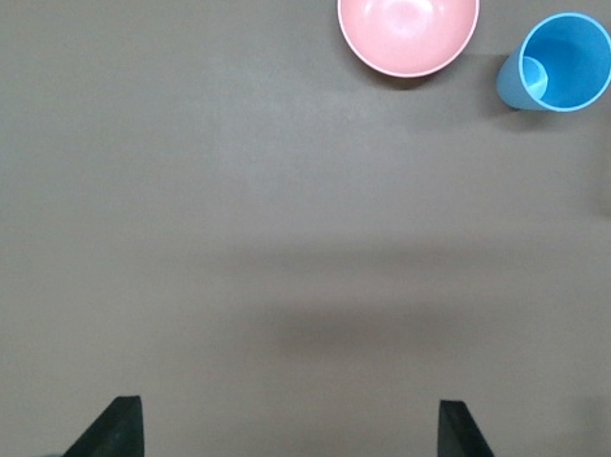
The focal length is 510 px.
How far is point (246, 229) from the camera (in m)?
0.561
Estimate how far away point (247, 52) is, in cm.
53.9
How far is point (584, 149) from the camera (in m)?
0.547
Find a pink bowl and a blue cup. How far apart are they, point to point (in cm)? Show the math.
Pink bowl: pixel (407, 1), depth ≈ 51.8 cm
Blue cup: pixel (560, 69), depth ≈ 50.6 cm
Difference across the image ≈ 17.0 cm
Depth difference = 51.8 - 50.6 = 1.2 cm
Straight-line distance = √(difference across the image² + depth difference²) = √(17.0² + 1.2²) = 17.0 cm
